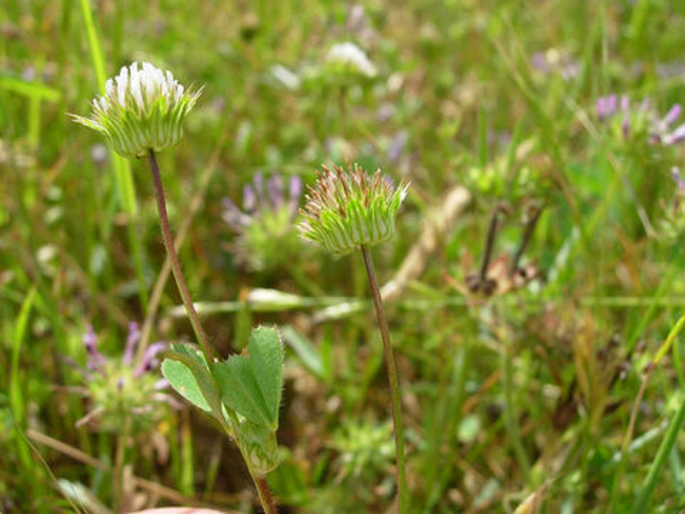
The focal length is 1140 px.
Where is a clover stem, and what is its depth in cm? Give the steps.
Location: (176, 260)
Endpoints: (150, 149), (210, 366)
Apparent size = √((210 - 150)² + (366 - 149)²) = 225 px
Real size ≈ 2.7 cm
Distance from the camera = focal length · real size / apparent size = 1140 · 2.7 / 225 = 13.7 cm
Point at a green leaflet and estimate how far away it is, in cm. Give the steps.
Location: (254, 379)
Endpoints: (250, 420), (260, 327)
Apparent size = √((260 - 250)² + (420 - 327)²) = 94 px
Real size ≈ 1.1 cm
Distance from the camera = focal length · real size / apparent size = 1140 · 1.1 / 94 = 13.3 cm
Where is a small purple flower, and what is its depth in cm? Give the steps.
Location: (123, 384)
Endpoints: (90, 326), (134, 429)
Apparent size = √((134 - 90)² + (429 - 326)²) = 112 px
Real size ≈ 1.9 cm
Distance from the camera = focal length · real size / apparent size = 1140 · 1.9 / 112 = 19.3 cm
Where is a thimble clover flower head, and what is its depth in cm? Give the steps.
Location: (140, 110)
Endpoints: (74, 120), (200, 92)
Apparent size = √((200 - 74)² + (120 - 92)²) = 129 px
Real size ≈ 1.5 cm
Distance from the camera = focal length · real size / apparent size = 1140 · 1.5 / 129 = 13.3 cm
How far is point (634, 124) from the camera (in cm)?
20.4
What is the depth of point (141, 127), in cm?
13.6
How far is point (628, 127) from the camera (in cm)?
20.1
